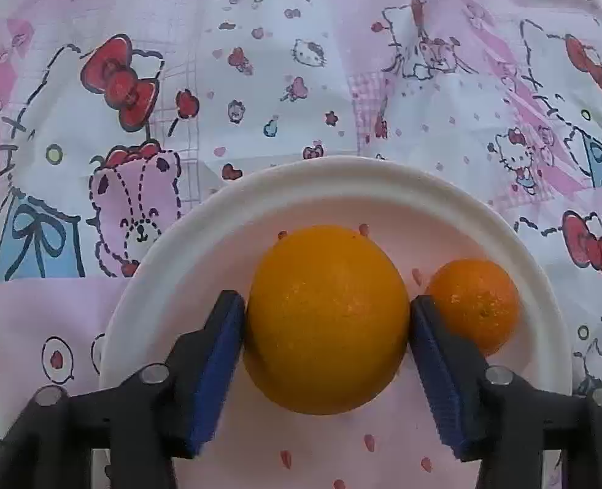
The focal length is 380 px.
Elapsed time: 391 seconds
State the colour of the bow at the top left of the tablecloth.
The bow is red.
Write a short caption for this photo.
A robot gripper closes around a large round fruit beside a smaller one on a plate.
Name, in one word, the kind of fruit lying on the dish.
Oranges
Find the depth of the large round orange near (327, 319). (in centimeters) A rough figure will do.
~10 cm.
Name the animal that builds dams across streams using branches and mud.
The beaver
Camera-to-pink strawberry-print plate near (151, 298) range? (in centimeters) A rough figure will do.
~13 cm.
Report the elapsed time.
The elapsed time is 391 seconds.
